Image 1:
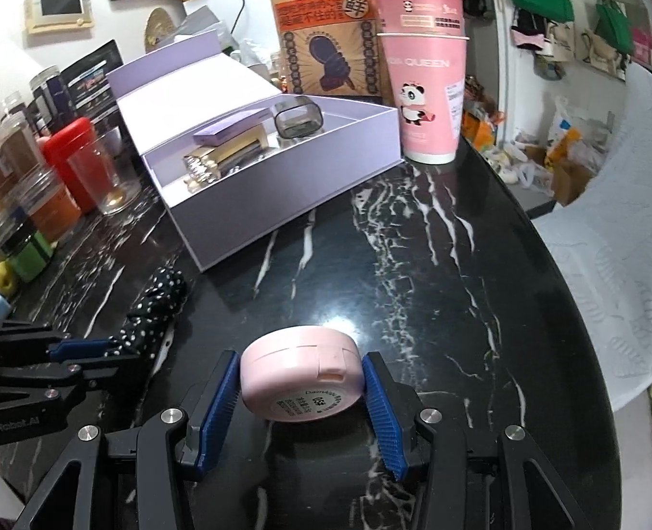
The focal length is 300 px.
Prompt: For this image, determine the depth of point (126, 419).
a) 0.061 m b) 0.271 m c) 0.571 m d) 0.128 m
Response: d)

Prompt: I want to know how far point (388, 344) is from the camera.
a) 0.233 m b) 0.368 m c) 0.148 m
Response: c)

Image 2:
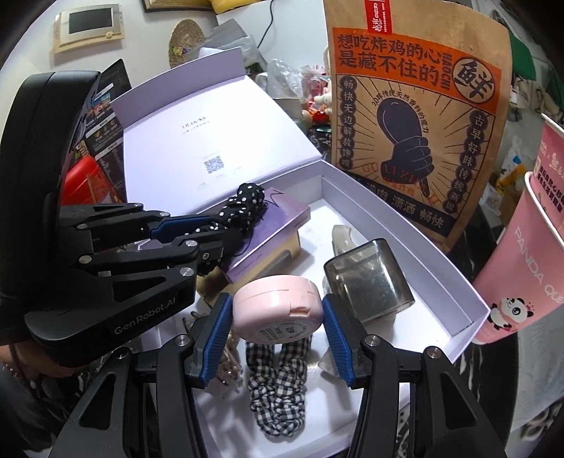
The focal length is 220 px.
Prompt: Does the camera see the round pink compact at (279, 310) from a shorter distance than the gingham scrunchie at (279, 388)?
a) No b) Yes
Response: b)

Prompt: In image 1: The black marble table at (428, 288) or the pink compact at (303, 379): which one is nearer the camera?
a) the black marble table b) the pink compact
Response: b)

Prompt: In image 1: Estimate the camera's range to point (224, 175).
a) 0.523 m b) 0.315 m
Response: b)

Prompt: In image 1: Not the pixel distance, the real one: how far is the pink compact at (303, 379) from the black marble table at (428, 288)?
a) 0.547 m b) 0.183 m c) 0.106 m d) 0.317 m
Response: c)

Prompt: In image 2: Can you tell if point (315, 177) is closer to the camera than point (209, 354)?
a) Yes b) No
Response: b)

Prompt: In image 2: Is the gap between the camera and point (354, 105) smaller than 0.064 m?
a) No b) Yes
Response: a)

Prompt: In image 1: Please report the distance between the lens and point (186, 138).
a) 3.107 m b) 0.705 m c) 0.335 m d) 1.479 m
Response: c)

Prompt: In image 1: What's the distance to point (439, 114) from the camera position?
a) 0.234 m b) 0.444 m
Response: a)

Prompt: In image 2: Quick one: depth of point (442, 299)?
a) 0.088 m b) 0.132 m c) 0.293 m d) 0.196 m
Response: b)

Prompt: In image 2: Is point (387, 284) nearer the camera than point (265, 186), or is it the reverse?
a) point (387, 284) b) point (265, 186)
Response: a)

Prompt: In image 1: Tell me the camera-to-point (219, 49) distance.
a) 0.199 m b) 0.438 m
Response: b)

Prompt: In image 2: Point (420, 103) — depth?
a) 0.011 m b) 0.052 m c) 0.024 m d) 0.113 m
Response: d)

